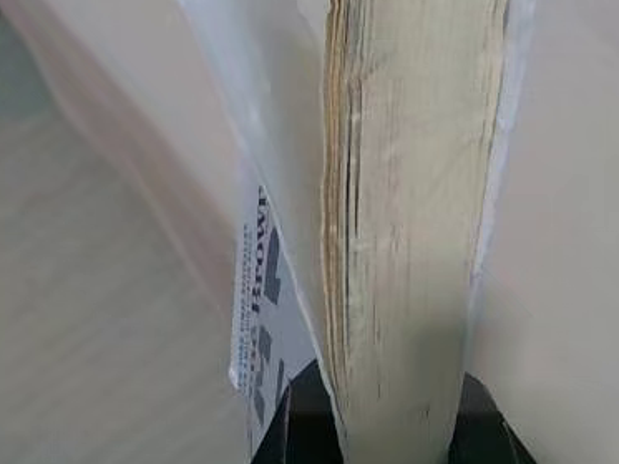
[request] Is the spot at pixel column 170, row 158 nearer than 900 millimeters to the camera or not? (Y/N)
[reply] Y
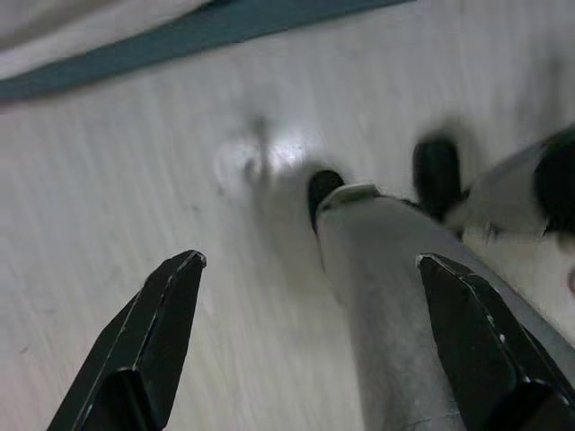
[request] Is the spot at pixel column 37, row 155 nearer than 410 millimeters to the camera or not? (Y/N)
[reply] N
